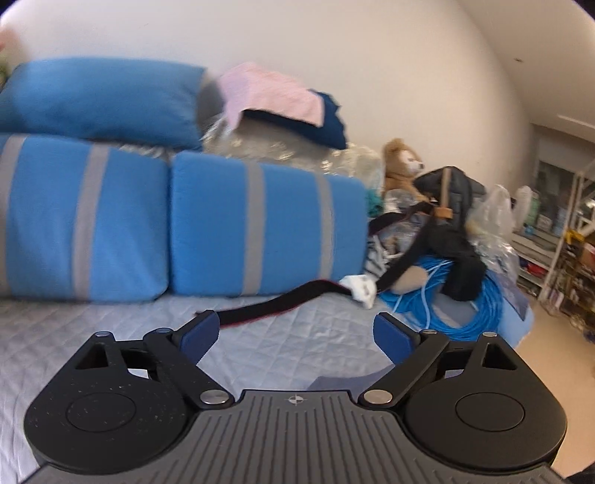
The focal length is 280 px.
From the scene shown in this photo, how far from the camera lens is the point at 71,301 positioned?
431 millimetres

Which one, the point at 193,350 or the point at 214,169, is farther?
the point at 214,169

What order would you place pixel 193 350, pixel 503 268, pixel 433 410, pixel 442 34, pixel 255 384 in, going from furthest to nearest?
pixel 442 34 → pixel 503 268 → pixel 255 384 → pixel 193 350 → pixel 433 410

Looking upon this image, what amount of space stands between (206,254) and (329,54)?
883 mm

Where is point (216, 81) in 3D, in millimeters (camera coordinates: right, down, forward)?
(-251, -550, 748)

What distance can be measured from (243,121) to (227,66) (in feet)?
0.90

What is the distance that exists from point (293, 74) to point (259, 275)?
0.72 meters

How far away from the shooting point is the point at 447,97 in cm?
131.0

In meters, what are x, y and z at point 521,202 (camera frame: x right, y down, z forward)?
(1.758, -0.386, 1.596)

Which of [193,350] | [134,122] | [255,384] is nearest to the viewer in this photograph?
[193,350]

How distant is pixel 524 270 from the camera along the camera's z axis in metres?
2.69

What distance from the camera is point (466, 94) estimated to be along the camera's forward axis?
140.8cm

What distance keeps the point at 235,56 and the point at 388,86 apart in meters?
0.72

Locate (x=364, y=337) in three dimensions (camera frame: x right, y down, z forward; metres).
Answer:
(0.161, 0.197, 0.610)

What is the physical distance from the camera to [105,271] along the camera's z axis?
0.46 metres

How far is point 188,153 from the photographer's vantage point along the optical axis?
587mm

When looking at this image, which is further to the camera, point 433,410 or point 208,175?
point 208,175

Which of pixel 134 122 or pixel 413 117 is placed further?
pixel 413 117

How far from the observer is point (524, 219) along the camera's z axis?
62.97 inches

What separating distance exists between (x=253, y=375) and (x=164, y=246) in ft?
1.08

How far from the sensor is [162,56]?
63.7cm

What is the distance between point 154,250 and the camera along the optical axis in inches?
20.90

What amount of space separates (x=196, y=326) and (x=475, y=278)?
0.83 m
